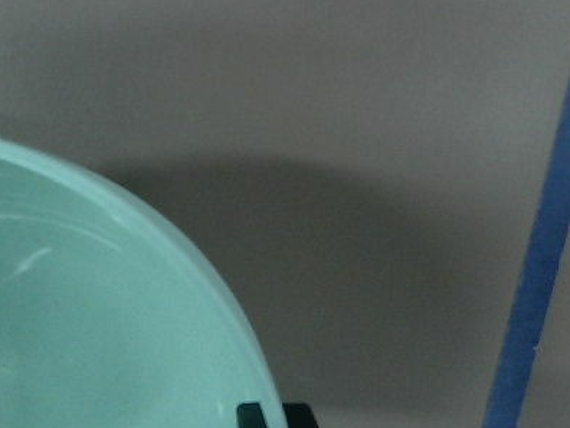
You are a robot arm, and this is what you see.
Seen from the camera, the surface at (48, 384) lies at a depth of 18.7 cm.
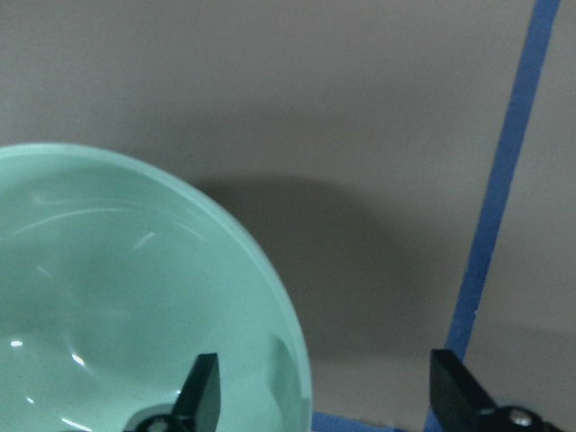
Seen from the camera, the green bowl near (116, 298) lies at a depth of 18.9 cm.
